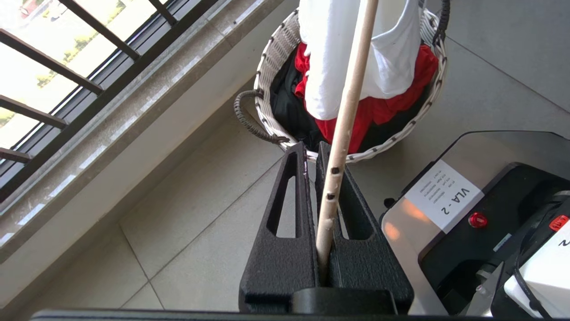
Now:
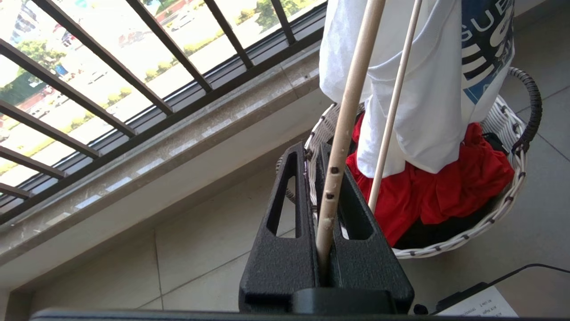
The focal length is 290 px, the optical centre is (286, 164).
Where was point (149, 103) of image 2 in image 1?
[74, 85]
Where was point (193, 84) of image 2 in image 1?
[118, 53]
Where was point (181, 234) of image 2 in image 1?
[150, 218]
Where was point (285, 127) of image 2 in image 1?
[226, 82]
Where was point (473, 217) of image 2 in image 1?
[415, 106]
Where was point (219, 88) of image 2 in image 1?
[147, 53]
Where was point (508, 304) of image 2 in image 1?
[454, 170]
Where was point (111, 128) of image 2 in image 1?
[37, 123]
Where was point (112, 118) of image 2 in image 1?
[35, 111]
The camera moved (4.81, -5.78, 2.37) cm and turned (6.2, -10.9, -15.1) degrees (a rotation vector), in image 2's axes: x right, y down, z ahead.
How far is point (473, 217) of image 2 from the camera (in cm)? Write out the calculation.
Match in image 1: (415, 106)
Lens distortion: small
With the camera's turn undone = (415, 106) rotated by (-6.2, 10.9, 15.1) degrees = (494, 180)
Shift in y = 180 − 217 = -37 px
Pixels from centre = 180 − 164 = 16 px
Depth = (focal length × move down − pixels from centre × move ahead) / shift = (290 × (-5.78) − 16 × 2.37) / (-37) = (-1676.2 − 37.92) / (-37) = -1714.12 / (-37) = 46.3 cm
